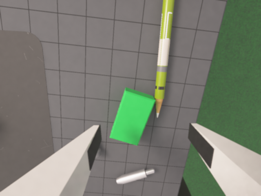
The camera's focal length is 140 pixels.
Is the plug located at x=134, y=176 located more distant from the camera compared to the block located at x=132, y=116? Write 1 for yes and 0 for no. 1
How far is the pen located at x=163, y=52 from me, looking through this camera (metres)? 0.125 metres.
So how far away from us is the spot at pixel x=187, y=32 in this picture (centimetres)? 12.9 centimetres.
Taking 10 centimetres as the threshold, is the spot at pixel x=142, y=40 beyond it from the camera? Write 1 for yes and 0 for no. 1
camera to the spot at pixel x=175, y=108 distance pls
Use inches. 5.9 inches.
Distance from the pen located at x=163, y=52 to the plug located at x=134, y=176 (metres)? 0.143 metres.
